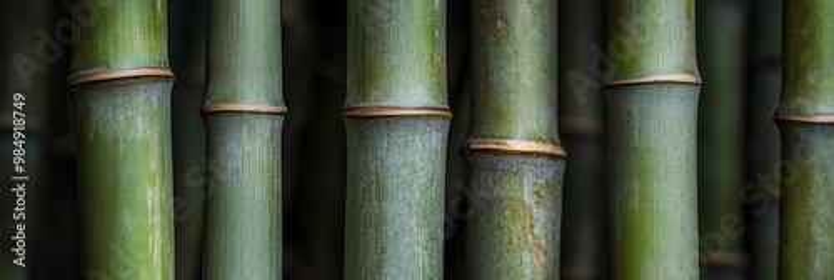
Tell me the distance from the viewpoint to the brown ring on bamboo at pixel (394, 112). [metres] Roughly is fine. Answer: 1.5 m
